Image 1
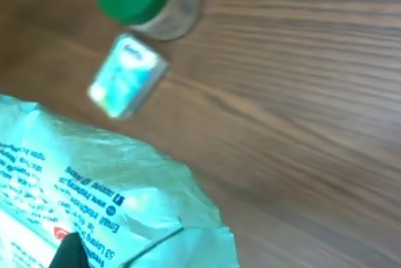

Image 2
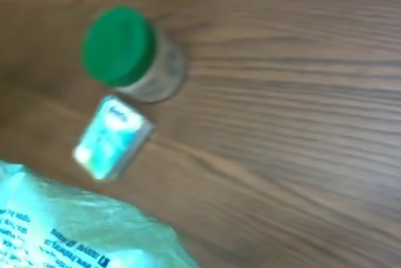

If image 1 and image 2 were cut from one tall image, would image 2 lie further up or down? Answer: up
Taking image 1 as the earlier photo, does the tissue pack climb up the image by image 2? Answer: no
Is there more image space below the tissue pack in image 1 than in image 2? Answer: yes
